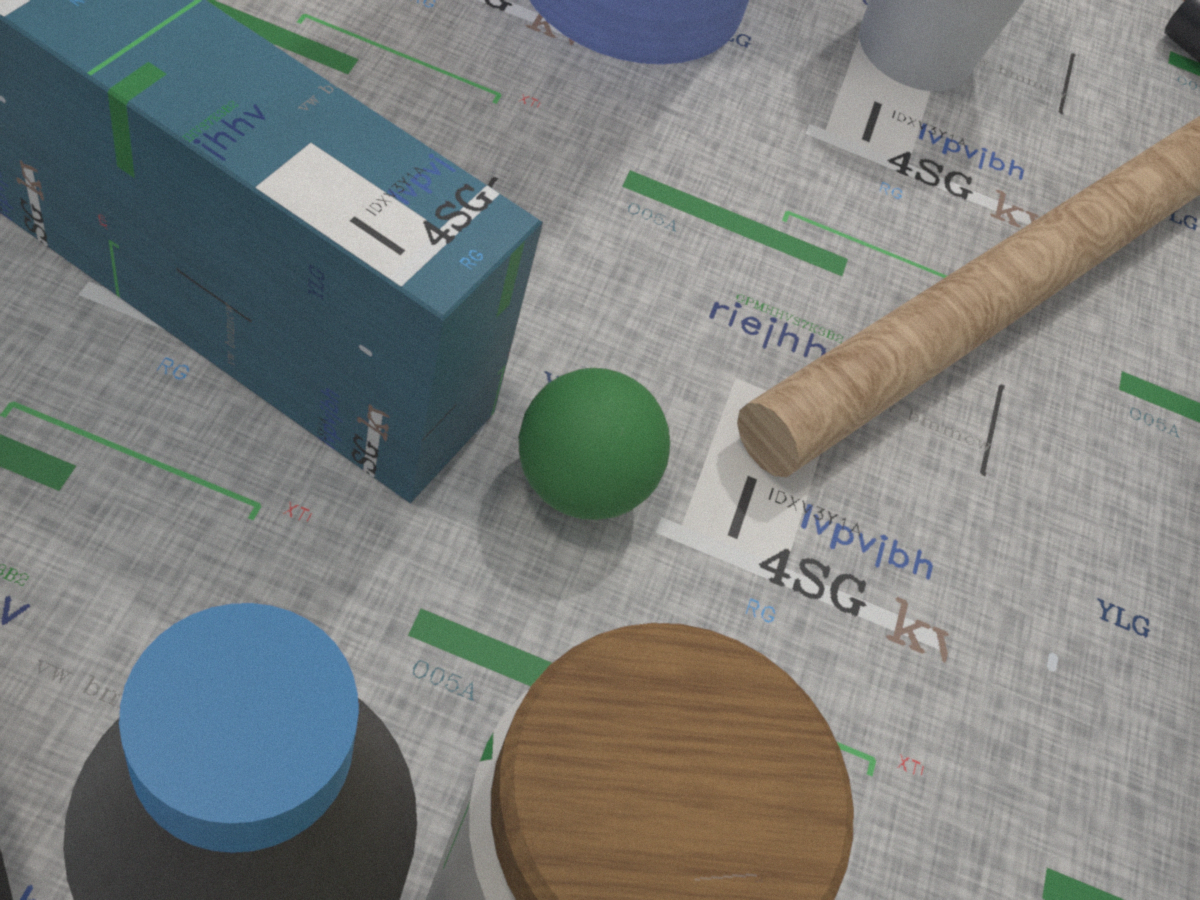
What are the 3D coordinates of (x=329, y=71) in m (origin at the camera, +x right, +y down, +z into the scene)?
(-0.091, -0.128, 0.464)

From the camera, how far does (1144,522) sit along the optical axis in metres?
0.434

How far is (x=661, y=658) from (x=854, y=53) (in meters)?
0.360

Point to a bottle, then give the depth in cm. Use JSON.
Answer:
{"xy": [242, 773], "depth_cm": 17.4}

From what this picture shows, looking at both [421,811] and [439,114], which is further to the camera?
[439,114]

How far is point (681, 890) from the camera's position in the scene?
0.688 feet

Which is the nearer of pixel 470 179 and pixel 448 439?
pixel 470 179

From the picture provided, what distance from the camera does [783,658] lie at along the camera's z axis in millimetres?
382

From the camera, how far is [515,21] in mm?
496

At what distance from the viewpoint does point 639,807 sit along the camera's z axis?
0.215 meters

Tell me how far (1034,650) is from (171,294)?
0.266 m

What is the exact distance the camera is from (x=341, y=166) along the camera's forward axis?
0.329m

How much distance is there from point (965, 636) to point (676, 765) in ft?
0.661

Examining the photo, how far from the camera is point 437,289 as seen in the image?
1.036 ft

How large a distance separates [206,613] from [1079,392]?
13.72 inches

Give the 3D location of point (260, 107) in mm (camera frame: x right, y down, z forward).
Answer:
(-82, -83, 334)

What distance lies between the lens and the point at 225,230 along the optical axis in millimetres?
340

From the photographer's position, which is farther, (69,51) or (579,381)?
(579,381)
